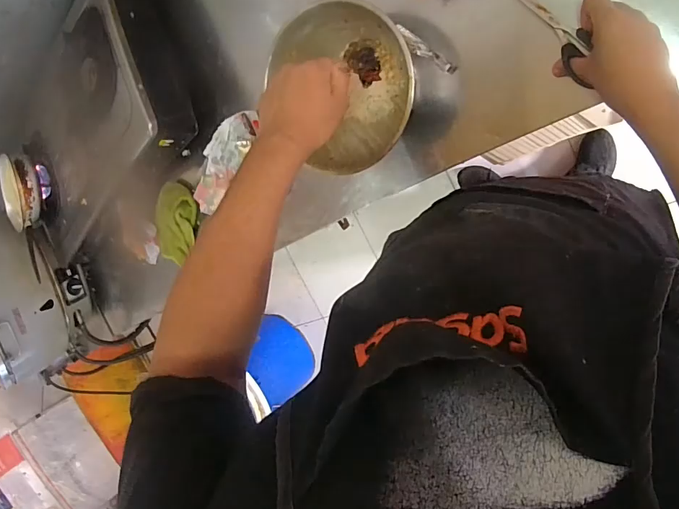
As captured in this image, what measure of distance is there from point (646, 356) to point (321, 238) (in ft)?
5.02

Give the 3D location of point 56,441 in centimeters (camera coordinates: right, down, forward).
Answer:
(-190.7, 119.9, 230.2)

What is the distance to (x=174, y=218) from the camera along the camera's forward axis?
2.438ft

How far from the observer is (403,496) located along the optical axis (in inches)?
6.98

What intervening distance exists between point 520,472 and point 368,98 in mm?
452

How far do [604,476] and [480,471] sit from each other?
57mm

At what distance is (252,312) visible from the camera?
0.38 m

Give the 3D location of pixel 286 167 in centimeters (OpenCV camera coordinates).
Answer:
(-4.8, -7.8, 39.3)

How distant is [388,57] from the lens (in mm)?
483

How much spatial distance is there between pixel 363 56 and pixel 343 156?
5.13 inches

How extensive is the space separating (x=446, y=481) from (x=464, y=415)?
0.04 metres

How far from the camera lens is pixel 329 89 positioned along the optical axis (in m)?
0.41

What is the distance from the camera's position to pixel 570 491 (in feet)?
0.50

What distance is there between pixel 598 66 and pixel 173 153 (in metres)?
0.65

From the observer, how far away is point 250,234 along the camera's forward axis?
37.3cm

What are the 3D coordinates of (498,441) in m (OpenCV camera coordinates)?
(0.074, 0.090, 0.189)

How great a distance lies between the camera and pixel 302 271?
1.81 meters

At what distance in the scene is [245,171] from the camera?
398 millimetres
